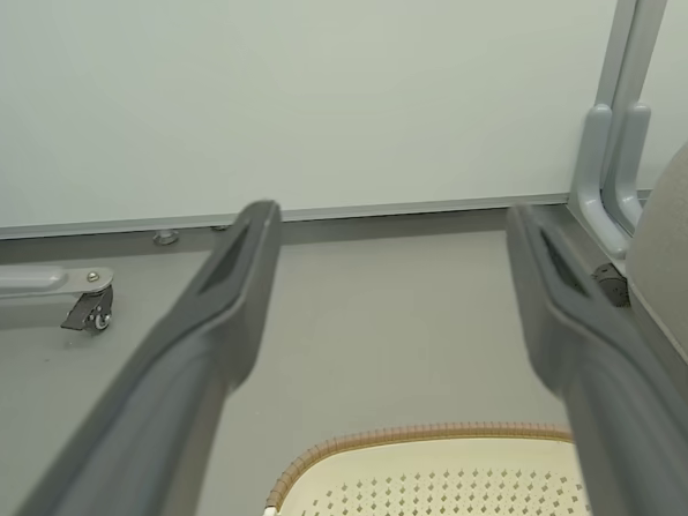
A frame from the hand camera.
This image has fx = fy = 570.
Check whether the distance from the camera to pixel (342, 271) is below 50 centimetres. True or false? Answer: False
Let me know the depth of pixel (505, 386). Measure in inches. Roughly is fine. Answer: 28 inches
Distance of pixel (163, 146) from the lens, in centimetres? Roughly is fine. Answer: 79 centimetres
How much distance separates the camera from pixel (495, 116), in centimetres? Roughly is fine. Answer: 81 centimetres
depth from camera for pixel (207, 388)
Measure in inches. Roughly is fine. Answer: 3 inches
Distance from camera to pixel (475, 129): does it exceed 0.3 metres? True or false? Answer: True
